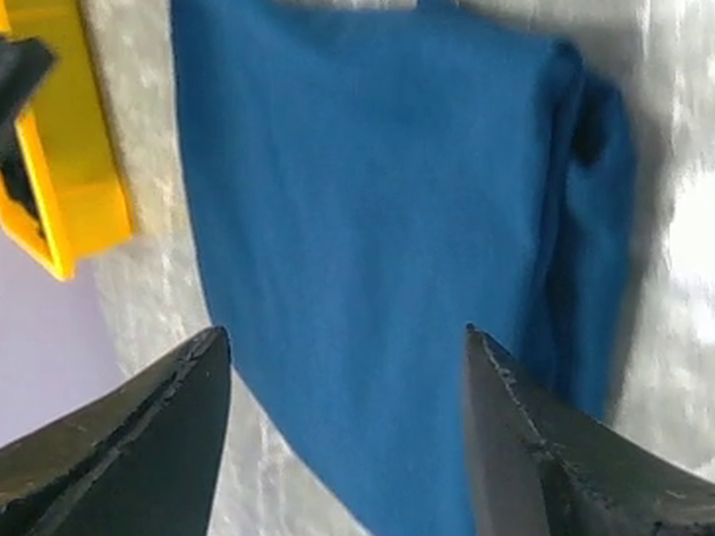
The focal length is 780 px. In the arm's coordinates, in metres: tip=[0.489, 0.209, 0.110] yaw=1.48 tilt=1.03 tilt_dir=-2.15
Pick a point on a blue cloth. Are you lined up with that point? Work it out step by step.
Blue cloth: pixel (414, 174)
Spot straight below the gripper: (633, 239)
Error right in the image: about -0.068 m
Error up in the image: about -0.001 m
Image right, in the arm's axes = (cos(yaw), sin(yaw)) = (cos(1.48), sin(1.48)) = (0.091, 0.996)
Image up, in the arm's axes = (-sin(yaw), cos(yaw)) = (-0.996, 0.091)
Move = error right * image right + error up * image up = -0.068 * (0.091, 0.996) + (-0.001) * (-0.996, 0.091) = (-0.005, -0.068) m
Target = tip + move = (0.489, 0.209) + (-0.005, -0.068) = (0.484, 0.141) m
Distance to move = sqrt((-0.005)^2 + (-0.068)^2) = 0.068 m
Lined up (within 0.02 m)? 0.068 >= 0.02, so no
